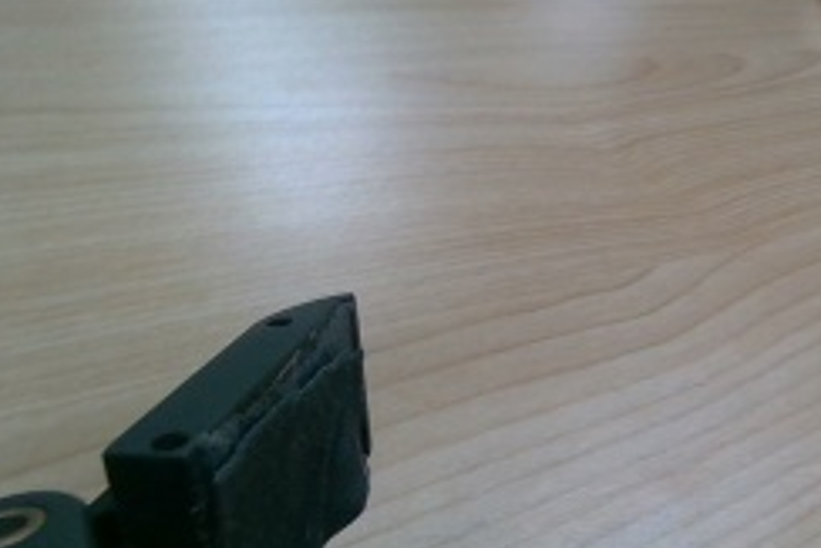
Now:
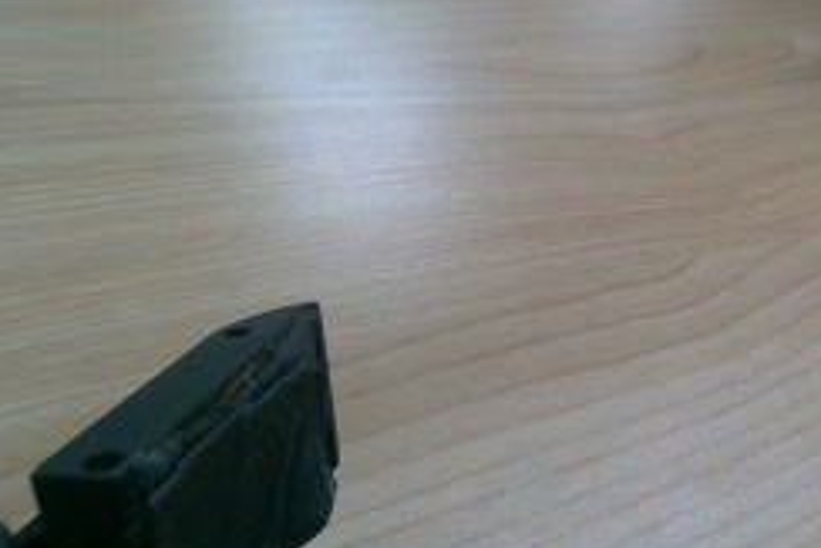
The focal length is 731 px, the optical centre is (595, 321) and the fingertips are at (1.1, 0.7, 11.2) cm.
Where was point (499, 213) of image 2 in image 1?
[461, 223]
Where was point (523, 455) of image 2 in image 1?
[490, 460]
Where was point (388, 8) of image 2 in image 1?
[345, 19]
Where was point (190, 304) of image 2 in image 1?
[152, 316]
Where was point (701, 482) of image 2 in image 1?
[662, 482]
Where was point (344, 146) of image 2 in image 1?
[305, 157]
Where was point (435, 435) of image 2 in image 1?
[405, 442]
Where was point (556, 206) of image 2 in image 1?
[517, 216]
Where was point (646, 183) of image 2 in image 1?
[603, 194]
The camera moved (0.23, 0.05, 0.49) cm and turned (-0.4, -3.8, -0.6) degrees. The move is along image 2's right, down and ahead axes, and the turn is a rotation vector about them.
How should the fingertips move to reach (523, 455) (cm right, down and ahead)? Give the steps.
Match in image 1: (490, 460)
Lens distortion: small
With the camera's turn undone = (490, 460) rotated by (0.4, 3.8, 0.6) degrees = (538, 453)
Disparity in x = 538 - 523 = 15 px
Pixels from centre = 538 - 595 = -57 px
Depth = (focal length * move right - pixels from centre * move ahead) / disparity = (731 * 0.23 - (-57) * 0.49) / 15 = (168.13 - (-27.93)) / 15 = 196.06 / 15 = 13.1 cm
Right of the camera = (x - centre x) * depth / focal length = (523 - 595) * 13.1 / 731 = -1.3 cm
Down from the camera = (y - centre y) * depth / focal length = (455 - 321) * 13.1 / 731 = 2.4 cm
Offset = (right, down, depth) - fingertips = (-1.3, 2.4, 13.1) - (1.1, 0.7, 11.2) = (-2.4, 1.7, 1.9) cm
Between the fingers? no
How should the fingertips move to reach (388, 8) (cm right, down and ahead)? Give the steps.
Match in image 1: (345, 19)
Lens distortion: small, but the parallax is too slight for a reliable depth
Estimated depth ≈ 23.0 cm
Right of the camera = (x - centre x) * depth / focal length = (388 - 595) * 23.0 / 731 = -6.5 cm
Down from the camera = (y - centre y) * depth / focal length = (8 - 321) * 23.0 / 731 = -9.8 cm
Offset = (right, down, depth) - fingertips = (-6.5, -9.8, 23.0) - (1.1, 0.7, 11.2) = (-7.6, -10.5, 11.8) cm
Between the fingers? no
